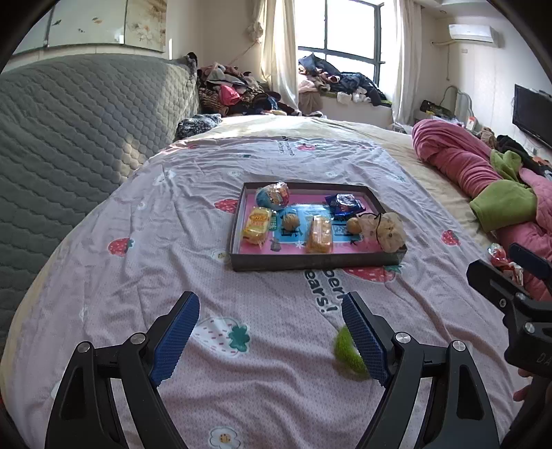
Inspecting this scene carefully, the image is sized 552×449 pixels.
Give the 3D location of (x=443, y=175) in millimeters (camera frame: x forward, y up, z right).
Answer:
(703, 274, 773)

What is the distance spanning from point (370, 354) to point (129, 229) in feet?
1.543

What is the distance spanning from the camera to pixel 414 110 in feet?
7.199

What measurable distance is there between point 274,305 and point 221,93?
1779mm

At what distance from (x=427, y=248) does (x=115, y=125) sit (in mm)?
1037

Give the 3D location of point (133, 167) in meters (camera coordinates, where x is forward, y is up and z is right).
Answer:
(0.700, 0.280, -0.565)

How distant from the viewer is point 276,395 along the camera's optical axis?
17.9cm

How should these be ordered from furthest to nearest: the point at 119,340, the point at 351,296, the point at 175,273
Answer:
the point at 175,273 → the point at 119,340 → the point at 351,296

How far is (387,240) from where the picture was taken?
31.0cm

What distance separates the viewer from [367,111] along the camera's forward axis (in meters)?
2.333

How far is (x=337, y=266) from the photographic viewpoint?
0.330 m

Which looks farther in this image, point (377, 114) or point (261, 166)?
point (377, 114)

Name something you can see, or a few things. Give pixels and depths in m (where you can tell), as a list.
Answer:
- TV (531, 114)
- dark shallow tray (316, 264): 0.327 m

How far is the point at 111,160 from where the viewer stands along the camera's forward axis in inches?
22.25

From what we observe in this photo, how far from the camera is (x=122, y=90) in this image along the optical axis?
55.9 centimetres

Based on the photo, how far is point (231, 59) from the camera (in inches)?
72.50

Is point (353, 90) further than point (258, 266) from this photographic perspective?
Yes

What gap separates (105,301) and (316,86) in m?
2.884
